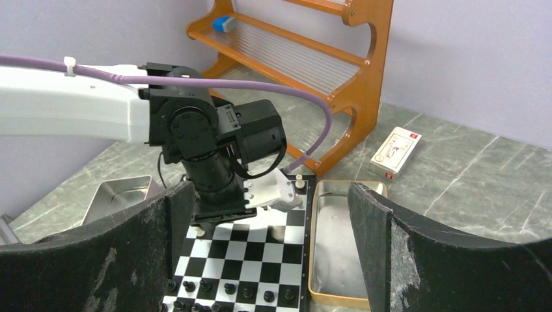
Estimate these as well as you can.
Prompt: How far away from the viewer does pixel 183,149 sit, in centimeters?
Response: Pixel 183,149 sits about 28.5 centimeters away.

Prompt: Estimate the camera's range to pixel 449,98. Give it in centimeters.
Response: That's 58.0 centimeters.

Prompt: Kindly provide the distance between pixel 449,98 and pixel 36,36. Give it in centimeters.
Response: That's roughly 83.8 centimeters.

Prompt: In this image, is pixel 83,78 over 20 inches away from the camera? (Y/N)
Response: N

